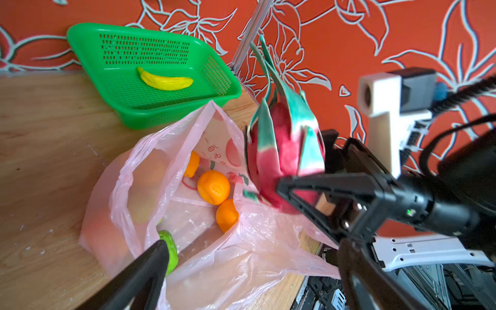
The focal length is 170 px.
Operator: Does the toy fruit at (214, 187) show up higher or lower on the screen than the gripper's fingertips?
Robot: higher
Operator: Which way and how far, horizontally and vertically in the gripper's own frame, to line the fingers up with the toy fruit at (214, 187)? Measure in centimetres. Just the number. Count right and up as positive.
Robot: -7.7, -15.2
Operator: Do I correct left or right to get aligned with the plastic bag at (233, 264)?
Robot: left
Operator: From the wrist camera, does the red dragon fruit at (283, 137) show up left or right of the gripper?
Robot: right
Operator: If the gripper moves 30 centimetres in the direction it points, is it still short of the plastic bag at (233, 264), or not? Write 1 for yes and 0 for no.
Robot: 0
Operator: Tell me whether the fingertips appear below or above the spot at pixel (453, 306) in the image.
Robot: above
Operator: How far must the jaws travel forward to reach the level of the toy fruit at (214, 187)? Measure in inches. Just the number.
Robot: 9.5
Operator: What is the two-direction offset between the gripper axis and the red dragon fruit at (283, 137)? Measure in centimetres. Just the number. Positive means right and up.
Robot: 3.1, 2.5
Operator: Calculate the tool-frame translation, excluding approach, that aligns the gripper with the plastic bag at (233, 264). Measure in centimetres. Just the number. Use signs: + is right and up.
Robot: -3.2, -23.7
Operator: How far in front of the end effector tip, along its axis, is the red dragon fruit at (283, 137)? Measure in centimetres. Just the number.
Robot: 8.7
